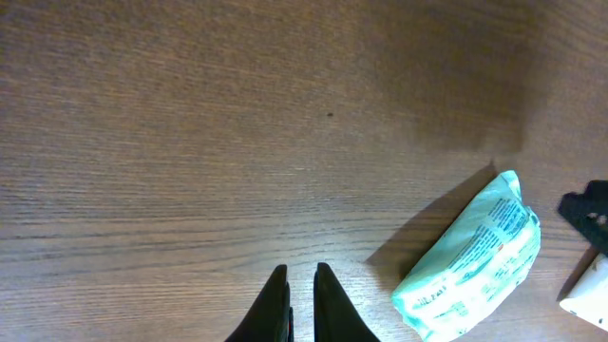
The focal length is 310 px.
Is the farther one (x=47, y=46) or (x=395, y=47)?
(x=395, y=47)

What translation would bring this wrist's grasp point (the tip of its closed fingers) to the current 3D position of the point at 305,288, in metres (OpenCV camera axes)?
(0.001, 0.046, 0.114)

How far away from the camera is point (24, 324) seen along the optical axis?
16.0 cm

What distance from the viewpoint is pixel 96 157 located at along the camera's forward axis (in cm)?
14.9

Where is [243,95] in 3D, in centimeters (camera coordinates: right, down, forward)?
(-3.2, -4.0, 16.2)

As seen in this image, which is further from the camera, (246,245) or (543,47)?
(543,47)

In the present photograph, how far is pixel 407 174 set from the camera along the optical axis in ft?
0.685

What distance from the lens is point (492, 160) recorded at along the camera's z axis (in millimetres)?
230

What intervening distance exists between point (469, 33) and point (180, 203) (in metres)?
0.203

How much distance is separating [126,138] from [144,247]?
2.38 inches

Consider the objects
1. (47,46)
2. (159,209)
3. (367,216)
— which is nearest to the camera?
(47,46)

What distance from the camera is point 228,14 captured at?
0.489 feet

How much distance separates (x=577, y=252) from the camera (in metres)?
0.299

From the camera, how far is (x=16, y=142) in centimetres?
13.7

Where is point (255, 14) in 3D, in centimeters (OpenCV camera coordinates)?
(-2.5, -7.8, 15.3)

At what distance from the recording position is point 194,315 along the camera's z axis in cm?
18.9

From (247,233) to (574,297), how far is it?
1.141 feet

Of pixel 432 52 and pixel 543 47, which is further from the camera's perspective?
pixel 543 47

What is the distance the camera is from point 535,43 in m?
0.211

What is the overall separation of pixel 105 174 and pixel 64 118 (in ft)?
0.101

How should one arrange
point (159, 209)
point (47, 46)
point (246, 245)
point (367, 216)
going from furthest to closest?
point (367, 216), point (246, 245), point (159, 209), point (47, 46)

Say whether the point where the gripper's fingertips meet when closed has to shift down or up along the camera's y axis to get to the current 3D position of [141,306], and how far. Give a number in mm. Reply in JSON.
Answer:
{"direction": "down", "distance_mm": 44}

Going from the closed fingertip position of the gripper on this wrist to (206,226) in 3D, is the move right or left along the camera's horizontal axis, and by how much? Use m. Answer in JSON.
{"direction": "left", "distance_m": 0.055}

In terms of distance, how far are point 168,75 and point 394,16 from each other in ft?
0.418

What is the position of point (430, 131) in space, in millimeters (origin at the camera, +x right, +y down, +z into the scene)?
(84, -27, 205)

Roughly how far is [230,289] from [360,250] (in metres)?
0.090

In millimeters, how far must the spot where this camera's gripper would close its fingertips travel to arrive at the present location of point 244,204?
92
